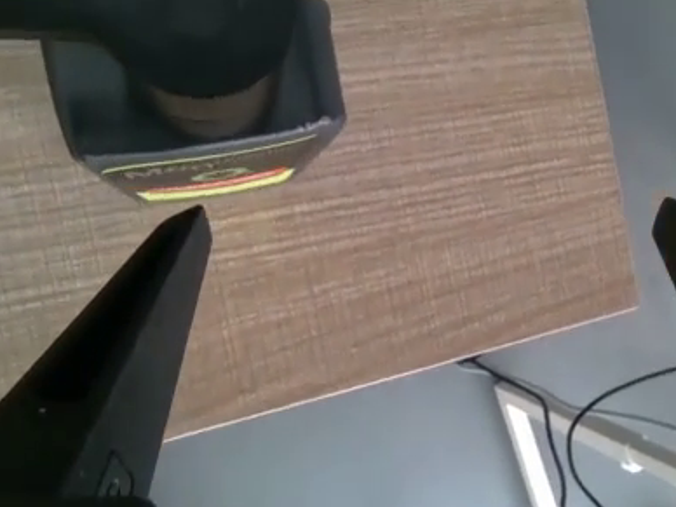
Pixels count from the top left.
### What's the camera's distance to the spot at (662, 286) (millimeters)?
It's roughly 1155 mm from the lens.

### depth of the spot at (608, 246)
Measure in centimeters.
Its depth is about 26.2 cm.

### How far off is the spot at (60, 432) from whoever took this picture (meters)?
I'd say 0.077 m.

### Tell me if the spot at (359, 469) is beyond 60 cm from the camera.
Yep

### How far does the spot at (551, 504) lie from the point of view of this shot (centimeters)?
The spot at (551, 504) sits about 108.8 cm away.

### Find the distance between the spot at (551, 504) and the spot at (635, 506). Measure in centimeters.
About 22.8 cm apart.

